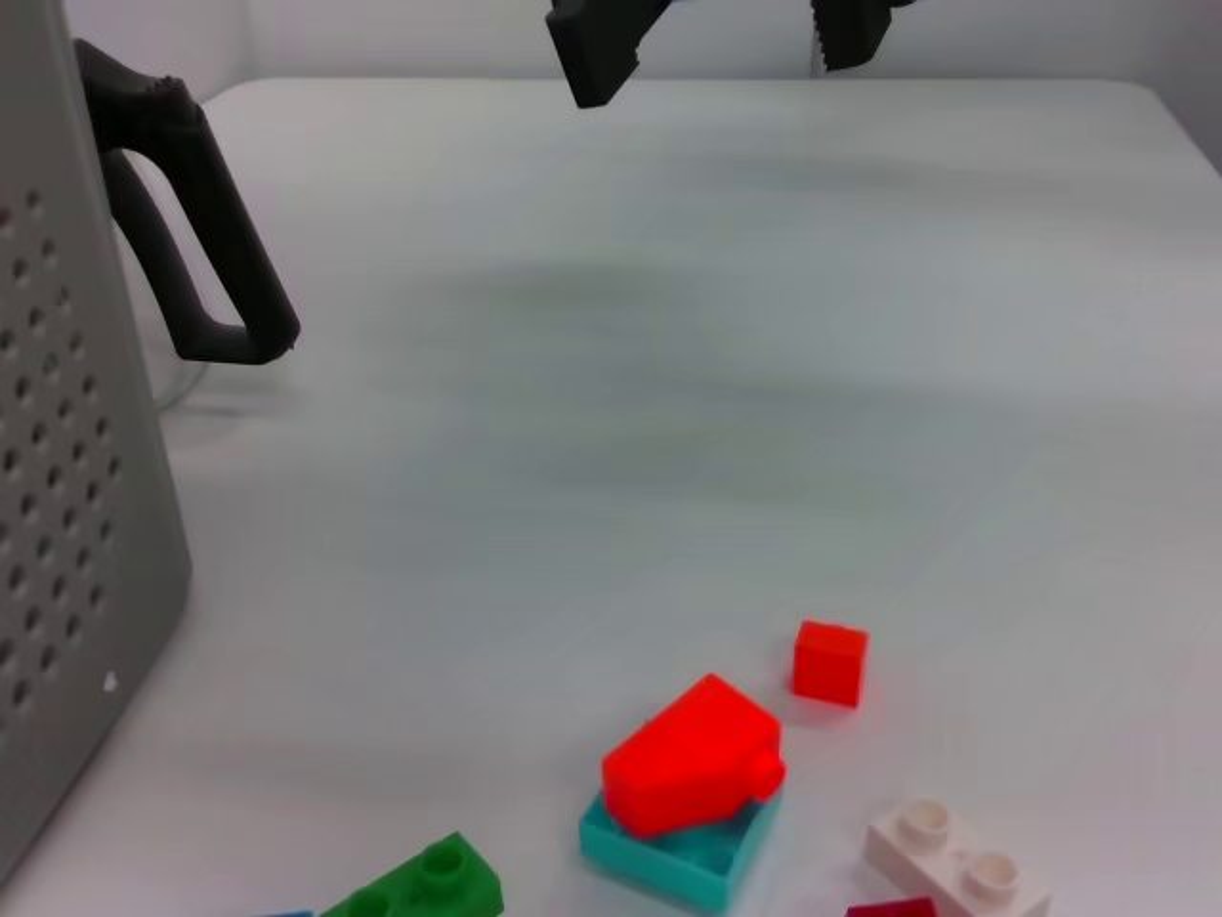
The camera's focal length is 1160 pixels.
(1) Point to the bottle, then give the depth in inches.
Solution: I can't tell, because I don't see any bottle.
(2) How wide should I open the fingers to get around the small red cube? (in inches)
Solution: 0.6 in
